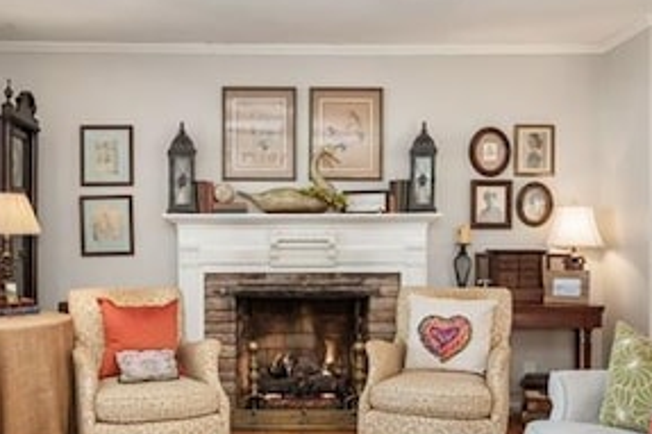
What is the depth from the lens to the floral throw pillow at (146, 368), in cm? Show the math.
Edges: (117, 367), (178, 364)
Actual span parallel to the image plane ≈ 31.4 cm
Span in the image = √((178 - 117)² + (367 - 364)²) = 61 px
Focal length ≈ 630 px
Depth = focal length · actual span / span in the image = 630 · 31.4 / 61 = 324.3 cm
